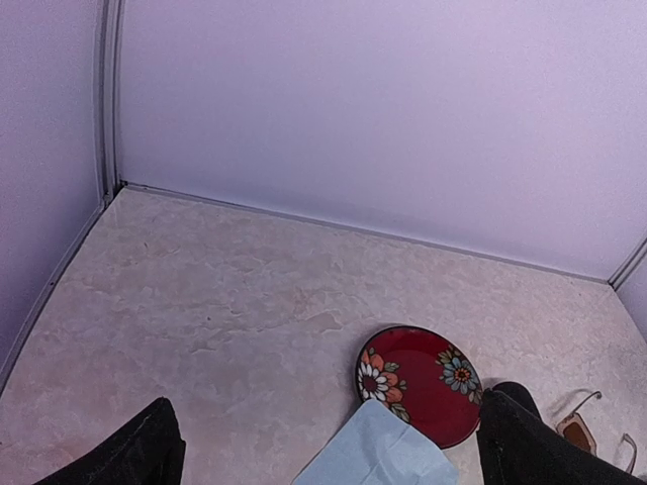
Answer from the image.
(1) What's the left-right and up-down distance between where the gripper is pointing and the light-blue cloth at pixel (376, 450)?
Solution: Right by 4.9 cm and down by 22.1 cm
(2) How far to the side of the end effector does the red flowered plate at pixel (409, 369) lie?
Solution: Right by 9.8 cm
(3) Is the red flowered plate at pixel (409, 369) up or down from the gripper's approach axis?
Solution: Down
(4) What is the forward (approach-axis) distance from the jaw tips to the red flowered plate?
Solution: 22.1 cm
